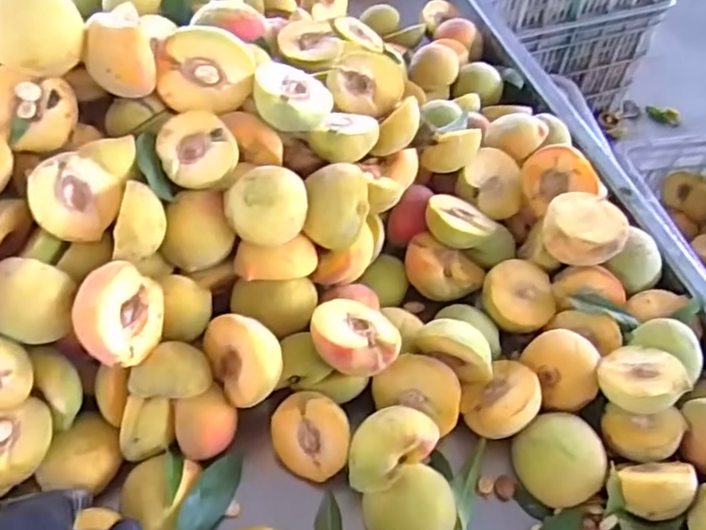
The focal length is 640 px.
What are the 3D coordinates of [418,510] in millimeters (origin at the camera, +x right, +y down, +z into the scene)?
(43, 162, 420)

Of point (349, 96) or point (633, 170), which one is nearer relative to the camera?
point (349, 96)

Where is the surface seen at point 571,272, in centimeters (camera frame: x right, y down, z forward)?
(18.8, 0.7, 54.7)

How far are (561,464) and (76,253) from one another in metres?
0.366

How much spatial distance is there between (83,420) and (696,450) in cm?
43.8

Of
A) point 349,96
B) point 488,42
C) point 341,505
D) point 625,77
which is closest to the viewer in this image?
point 341,505

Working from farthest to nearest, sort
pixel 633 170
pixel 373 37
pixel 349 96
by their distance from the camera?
1. pixel 633 170
2. pixel 373 37
3. pixel 349 96

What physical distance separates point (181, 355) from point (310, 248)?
12.6 centimetres

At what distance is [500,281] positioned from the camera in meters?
0.537

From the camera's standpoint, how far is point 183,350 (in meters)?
0.434

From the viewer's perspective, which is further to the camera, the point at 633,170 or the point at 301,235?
the point at 633,170

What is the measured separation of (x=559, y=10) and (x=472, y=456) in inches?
36.36

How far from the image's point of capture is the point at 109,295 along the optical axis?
0.399m

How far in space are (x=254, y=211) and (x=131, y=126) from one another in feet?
0.416

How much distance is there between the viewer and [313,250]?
19.31 inches

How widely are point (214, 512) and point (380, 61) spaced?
0.389 metres

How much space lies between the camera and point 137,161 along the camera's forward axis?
1.513 feet

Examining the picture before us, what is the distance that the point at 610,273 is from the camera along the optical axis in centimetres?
53.1

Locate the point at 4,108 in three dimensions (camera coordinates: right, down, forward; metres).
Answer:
(-0.240, -0.107, 0.437)

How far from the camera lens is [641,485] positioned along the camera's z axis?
16.82 inches

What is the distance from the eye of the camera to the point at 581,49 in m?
1.217

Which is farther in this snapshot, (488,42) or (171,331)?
(488,42)

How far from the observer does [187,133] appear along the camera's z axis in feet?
1.508
